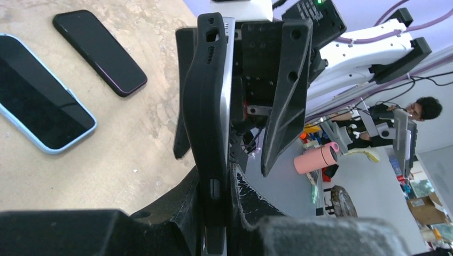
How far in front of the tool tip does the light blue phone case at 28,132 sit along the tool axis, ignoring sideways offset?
Approximately 9.0cm.
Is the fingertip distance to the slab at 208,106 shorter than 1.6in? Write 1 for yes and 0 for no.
0
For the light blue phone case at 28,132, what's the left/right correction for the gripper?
22.0cm to the left, approximately.
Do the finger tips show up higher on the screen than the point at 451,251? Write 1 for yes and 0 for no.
1.
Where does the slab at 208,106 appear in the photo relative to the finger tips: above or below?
The slab at 208,106 appears above the finger tips in the photo.
